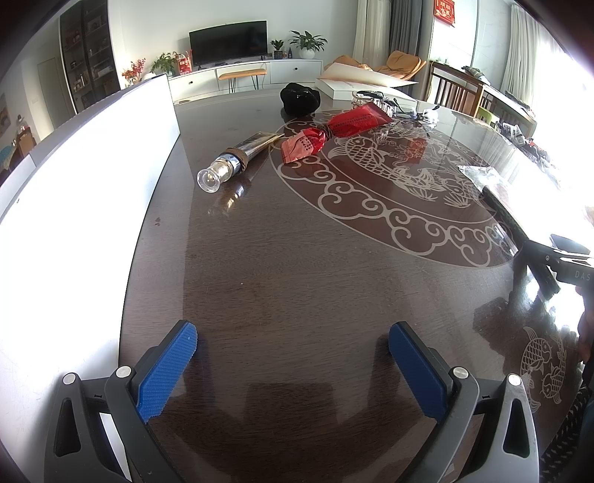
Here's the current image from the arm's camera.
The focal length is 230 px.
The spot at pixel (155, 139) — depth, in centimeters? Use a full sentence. The depth at the spot at pixel (155, 139) is 18.9 centimetres.
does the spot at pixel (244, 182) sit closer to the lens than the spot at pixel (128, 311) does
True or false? False.
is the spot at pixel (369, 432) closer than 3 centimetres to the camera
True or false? False.
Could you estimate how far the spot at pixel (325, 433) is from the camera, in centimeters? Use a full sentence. The spot at pixel (325, 433) lies at roughly 8.4 centimetres from the camera.
